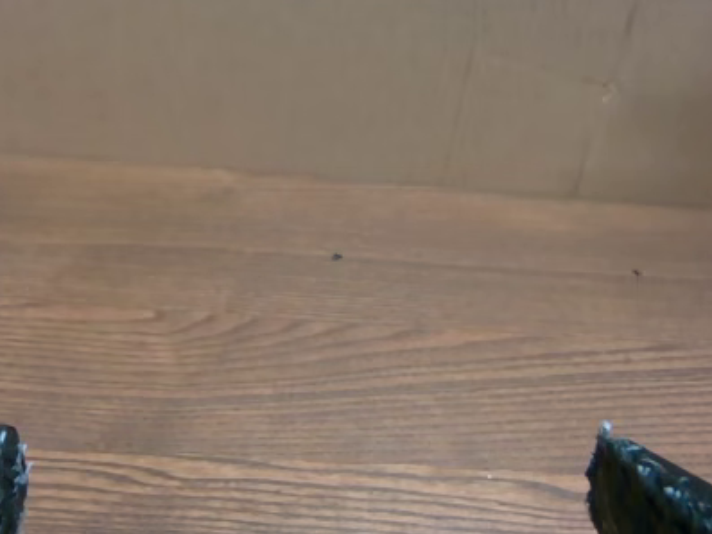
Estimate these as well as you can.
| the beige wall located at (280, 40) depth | 547 millimetres |
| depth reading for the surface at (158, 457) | 288 millimetres |
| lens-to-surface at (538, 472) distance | 317 millimetres |
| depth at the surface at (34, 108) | 558 millimetres |
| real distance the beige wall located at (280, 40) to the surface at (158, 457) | 406 millimetres |
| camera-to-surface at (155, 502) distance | 267 millimetres |
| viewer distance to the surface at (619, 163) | 638 millimetres |
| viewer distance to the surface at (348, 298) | 431 millimetres |
